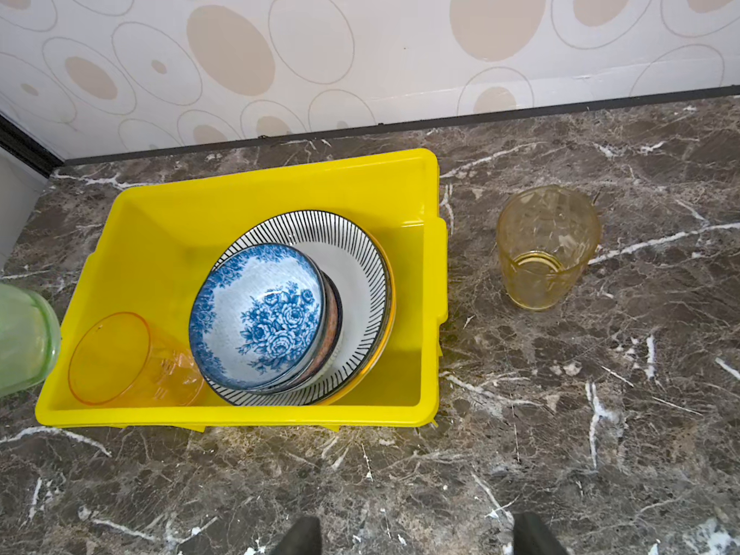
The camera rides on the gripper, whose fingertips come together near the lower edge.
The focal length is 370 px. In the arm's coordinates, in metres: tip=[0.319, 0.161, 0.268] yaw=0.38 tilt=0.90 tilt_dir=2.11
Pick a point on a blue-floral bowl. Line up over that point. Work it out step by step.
Blue-floral bowl: pixel (259, 308)
Where the gripper would land: (472, 509)
Error right in the picture ≈ -0.180 m
Error up in the picture ≈ 0.162 m
Picture right, in the arm's axes = (cos(yaw), sin(yaw)) = (cos(0.38), sin(0.38)) = (0.929, 0.371)
Picture up, in the arm's axes = (-sin(yaw), cos(yaw)) = (-0.371, 0.929)
Move = error right × picture right + error up × picture up = -0.180 × (0.929, 0.371) + 0.162 × (-0.371, 0.929) = (-0.227, 0.084) m
New position = tip + move = (0.319, 0.161) + (-0.227, 0.084) = (0.092, 0.245) m
Length of the move = √((-0.227)² + 0.084²) = 0.242 m
Lined up before the move (within 0.02 m)? 0.242 ≥ 0.02, so no
